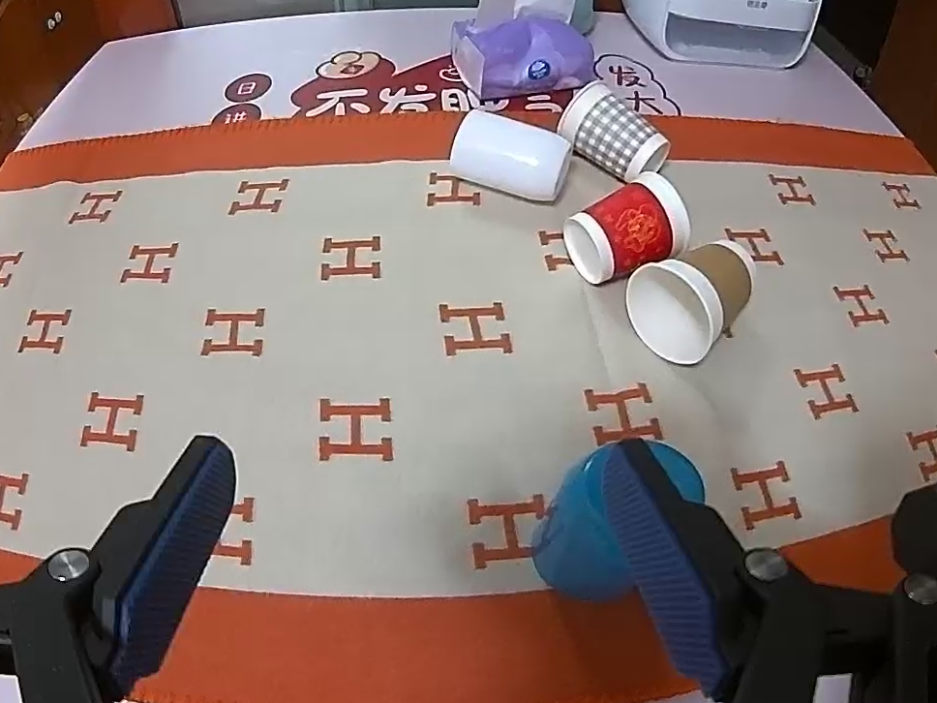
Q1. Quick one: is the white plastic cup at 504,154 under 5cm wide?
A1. No

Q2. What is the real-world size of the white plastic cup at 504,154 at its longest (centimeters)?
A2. About 10.4cm

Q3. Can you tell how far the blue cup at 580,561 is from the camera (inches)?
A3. About 10.9in

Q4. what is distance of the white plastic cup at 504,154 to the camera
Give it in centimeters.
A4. About 51.6cm

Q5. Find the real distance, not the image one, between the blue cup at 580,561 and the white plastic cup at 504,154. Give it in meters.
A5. About 0.351m

